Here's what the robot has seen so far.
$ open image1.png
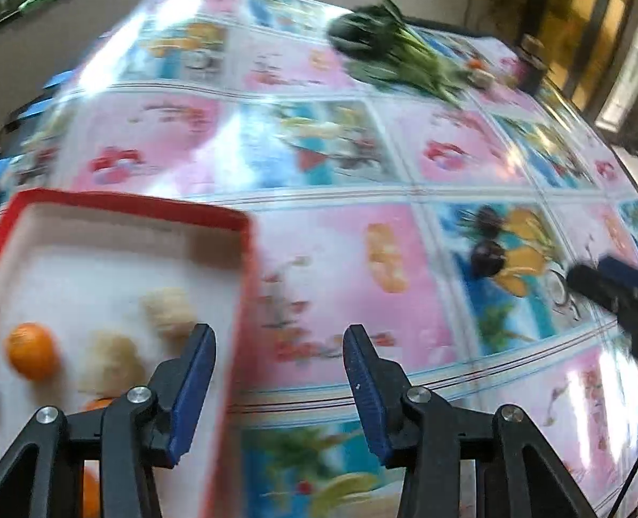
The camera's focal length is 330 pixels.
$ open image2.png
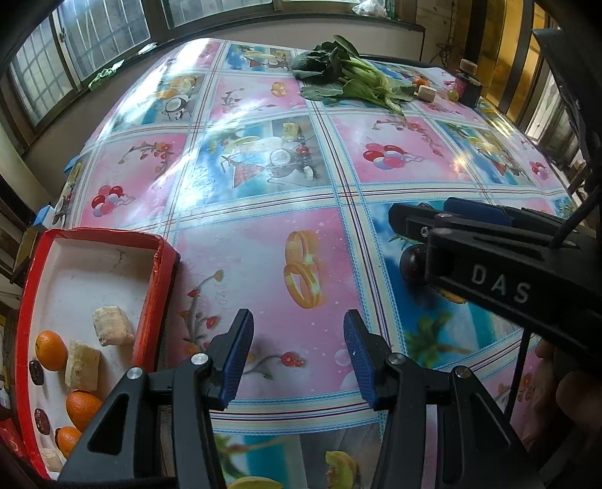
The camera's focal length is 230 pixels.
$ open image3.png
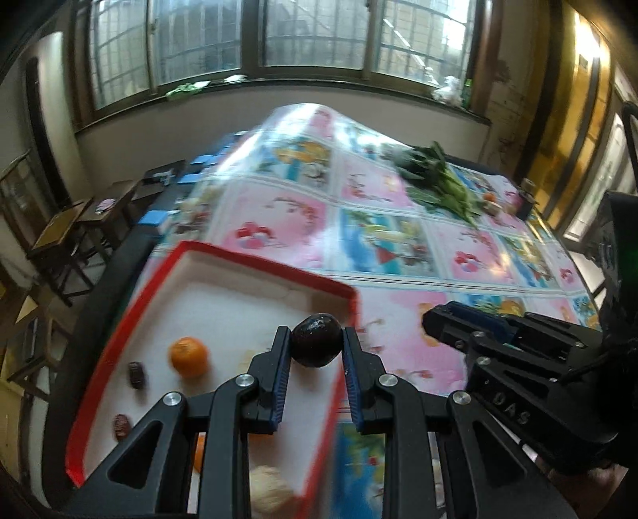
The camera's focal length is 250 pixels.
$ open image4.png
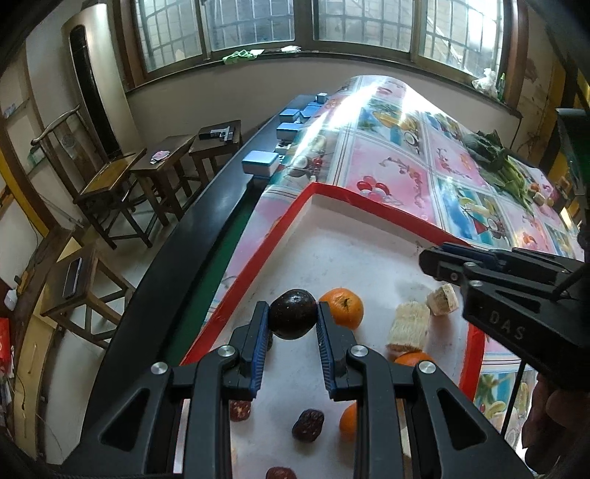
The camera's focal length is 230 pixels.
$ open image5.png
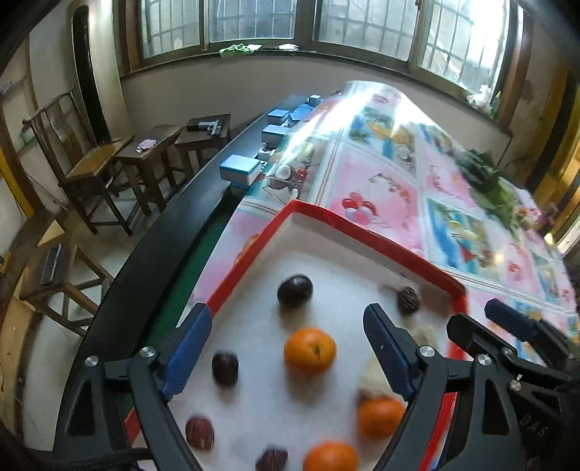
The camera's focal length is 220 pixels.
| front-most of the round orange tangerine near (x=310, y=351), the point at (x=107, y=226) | the round orange tangerine near (x=310, y=351) |
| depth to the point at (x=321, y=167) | 25.5 cm |
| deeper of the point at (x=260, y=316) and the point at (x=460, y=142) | the point at (x=460, y=142) |
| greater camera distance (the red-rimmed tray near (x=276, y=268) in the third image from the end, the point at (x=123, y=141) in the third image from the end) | the point at (x=123, y=141) in the third image from the end |
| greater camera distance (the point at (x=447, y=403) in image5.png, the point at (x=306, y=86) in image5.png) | the point at (x=306, y=86) in image5.png |
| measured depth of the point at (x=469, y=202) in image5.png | 30.1 cm |
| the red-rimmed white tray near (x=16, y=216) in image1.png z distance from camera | 17.4 cm |
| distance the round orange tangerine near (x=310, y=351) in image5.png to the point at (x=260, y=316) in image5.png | 5.5 cm |
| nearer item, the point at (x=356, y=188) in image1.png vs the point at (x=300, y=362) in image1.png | the point at (x=300, y=362) in image1.png |
